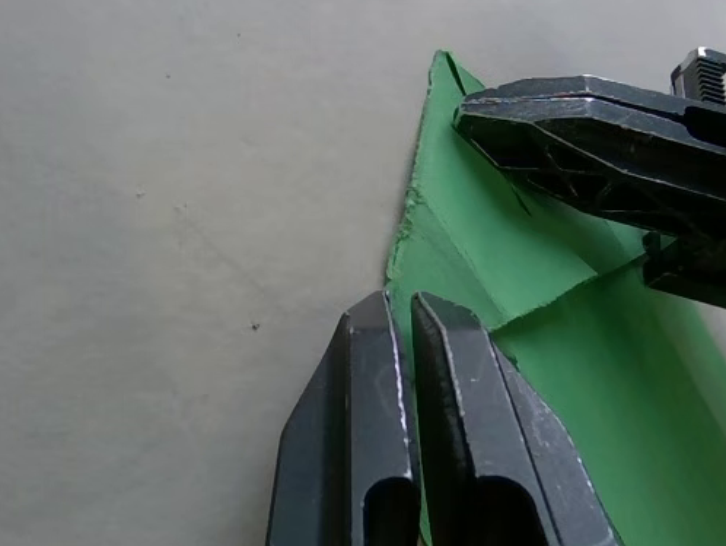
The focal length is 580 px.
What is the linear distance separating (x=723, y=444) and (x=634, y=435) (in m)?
0.046

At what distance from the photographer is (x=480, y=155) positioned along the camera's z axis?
149mm

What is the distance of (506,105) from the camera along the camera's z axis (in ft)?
0.458

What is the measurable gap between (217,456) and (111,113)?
61mm

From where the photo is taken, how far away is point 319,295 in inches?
4.25

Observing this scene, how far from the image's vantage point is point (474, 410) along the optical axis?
65 millimetres

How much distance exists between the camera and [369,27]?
14.8cm

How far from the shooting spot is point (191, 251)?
0.098m

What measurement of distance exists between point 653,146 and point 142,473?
126 millimetres

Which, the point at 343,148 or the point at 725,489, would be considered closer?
the point at 343,148

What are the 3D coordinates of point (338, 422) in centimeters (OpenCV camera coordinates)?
(-0.3, 1.7, 6.7)

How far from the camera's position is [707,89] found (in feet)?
0.584

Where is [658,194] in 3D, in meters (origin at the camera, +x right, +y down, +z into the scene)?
(0.069, -0.018, 0.135)

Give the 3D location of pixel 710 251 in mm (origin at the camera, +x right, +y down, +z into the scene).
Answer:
(90, -5, 148)

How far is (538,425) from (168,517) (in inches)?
2.09

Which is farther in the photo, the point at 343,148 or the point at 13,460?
the point at 343,148

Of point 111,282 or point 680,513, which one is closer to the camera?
point 111,282

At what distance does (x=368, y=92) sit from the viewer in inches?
5.43

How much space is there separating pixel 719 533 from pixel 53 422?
159 mm

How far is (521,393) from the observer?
7.0 cm

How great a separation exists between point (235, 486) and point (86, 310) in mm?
35

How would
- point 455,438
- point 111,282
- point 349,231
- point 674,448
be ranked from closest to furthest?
1. point 455,438
2. point 111,282
3. point 349,231
4. point 674,448

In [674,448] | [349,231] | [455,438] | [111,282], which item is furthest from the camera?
[674,448]
